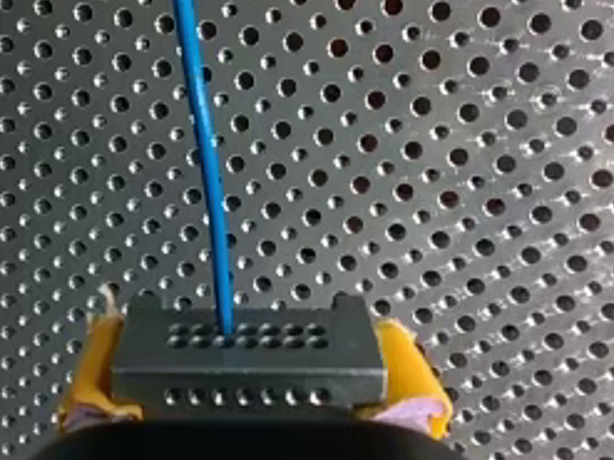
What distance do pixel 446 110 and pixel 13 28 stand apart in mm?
207

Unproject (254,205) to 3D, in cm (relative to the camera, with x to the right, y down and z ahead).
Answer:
(-2.6, -1.2, 36.5)

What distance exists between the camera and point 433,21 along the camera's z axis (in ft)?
1.066

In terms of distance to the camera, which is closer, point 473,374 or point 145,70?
point 145,70

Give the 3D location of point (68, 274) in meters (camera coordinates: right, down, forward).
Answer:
(-0.129, 0.024, 0.394)

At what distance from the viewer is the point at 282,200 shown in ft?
1.187

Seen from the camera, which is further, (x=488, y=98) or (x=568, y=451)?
(x=568, y=451)

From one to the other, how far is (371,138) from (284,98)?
44mm

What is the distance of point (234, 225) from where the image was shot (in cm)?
37.0

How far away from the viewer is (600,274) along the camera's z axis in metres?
0.353

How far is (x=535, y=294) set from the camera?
0.361m

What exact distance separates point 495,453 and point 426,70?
0.199 meters

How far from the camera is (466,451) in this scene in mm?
395

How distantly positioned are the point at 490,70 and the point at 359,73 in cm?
5.6

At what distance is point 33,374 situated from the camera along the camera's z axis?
1.377 ft

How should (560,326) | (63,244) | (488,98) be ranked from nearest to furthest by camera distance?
(488,98) < (560,326) < (63,244)

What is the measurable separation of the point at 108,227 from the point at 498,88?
200 millimetres

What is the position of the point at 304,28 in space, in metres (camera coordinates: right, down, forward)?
(-0.001, -0.089, 0.333)

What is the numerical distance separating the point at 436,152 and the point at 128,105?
0.148 m

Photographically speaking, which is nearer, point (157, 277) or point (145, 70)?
point (145, 70)

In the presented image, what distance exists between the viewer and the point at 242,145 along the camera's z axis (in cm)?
35.5

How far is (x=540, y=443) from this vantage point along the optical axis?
0.387 m

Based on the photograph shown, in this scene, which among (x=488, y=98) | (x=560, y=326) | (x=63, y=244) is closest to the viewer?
(x=488, y=98)
